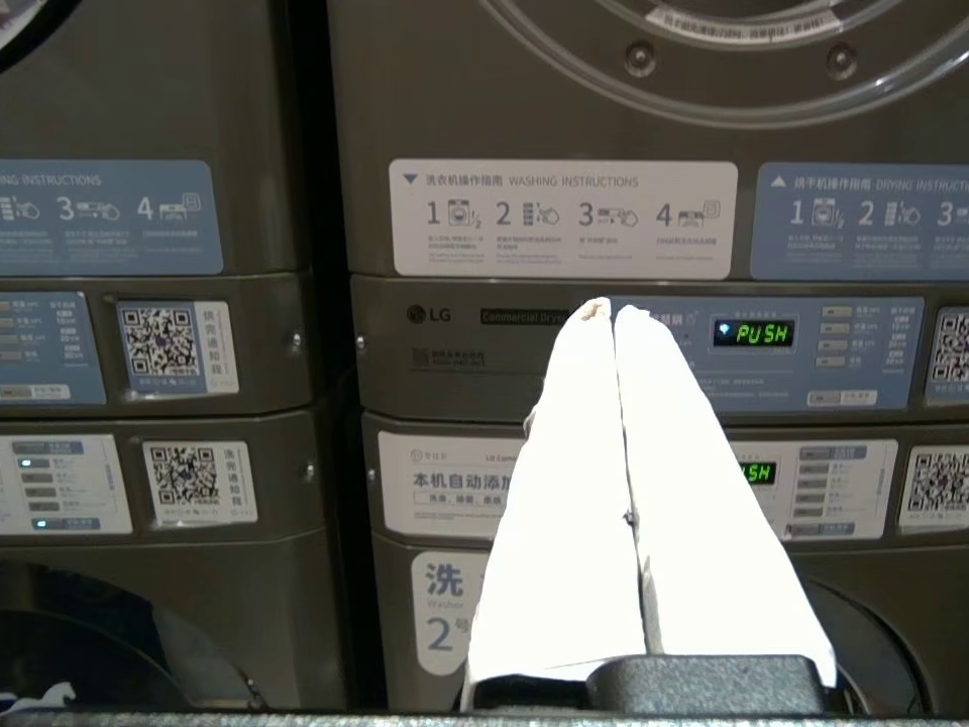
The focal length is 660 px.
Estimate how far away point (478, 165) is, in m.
0.539
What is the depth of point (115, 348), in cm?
59.0
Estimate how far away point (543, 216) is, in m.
0.549
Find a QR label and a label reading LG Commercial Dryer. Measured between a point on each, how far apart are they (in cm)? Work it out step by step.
QR label: pixel (199, 471), depth ≈ 62.9 cm
Label reading LG Commercial Dryer: pixel (499, 218), depth ≈ 55.1 cm
Gap across the image ≈ 36.9 cm
Depth gap = 62.9 - 55.1 = 7.8 cm
Total distance = sqrt(gap across the image^2 + depth gap^2) = sqrt(36.9^2 + 7.8^2) = 37.7 cm
